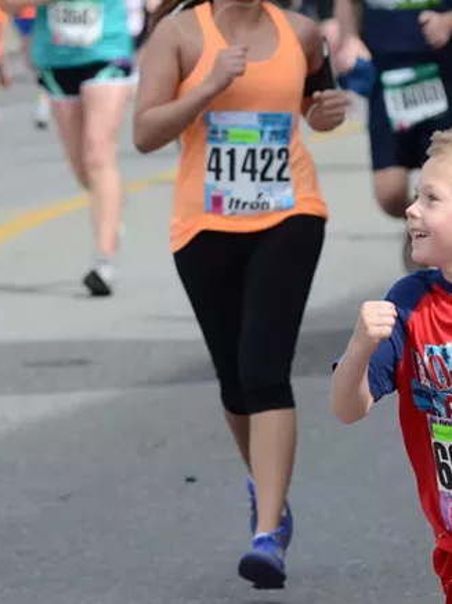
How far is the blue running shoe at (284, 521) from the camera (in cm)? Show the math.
Opposite edges: (248, 477), (285, 549)
Real size across the line of sight ≈ 20.8 cm
Size in the image = √((285 − 248)² + (549 − 477)²) = 81 px
Focal length ≈ 4500 px
Distance = focal length × real size ÷ size in the image = 4500 × 20.8 ÷ 81 = 1155.6 cm
